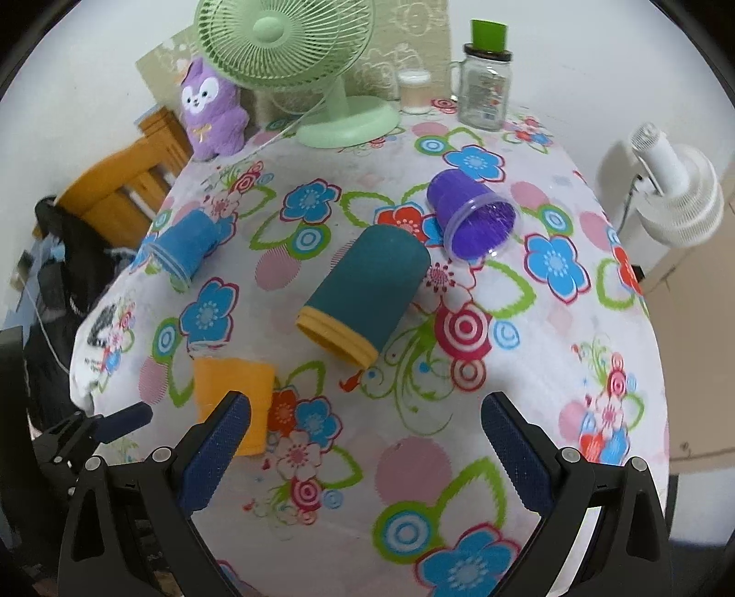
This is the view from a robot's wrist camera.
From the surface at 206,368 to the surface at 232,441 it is 102 mm.
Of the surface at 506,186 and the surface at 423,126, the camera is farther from the surface at 423,126.
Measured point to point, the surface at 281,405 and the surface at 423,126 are 432 mm apart.
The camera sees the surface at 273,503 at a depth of 189 mm.
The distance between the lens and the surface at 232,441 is 92 mm.
